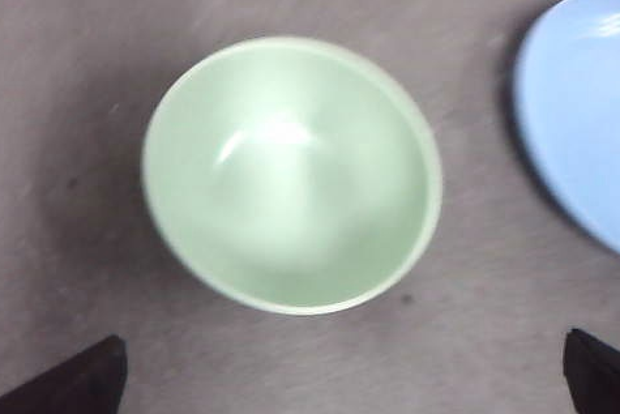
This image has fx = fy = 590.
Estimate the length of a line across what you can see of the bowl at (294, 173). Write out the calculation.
True span ≈ 13.8 cm
Opposite edges: (187, 70), (398, 281)
Apparent span = √((398 − 187)² + (281 − 70)²) = 298 px
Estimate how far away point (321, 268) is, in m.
0.306
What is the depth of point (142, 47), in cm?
34.0
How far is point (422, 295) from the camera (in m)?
0.329
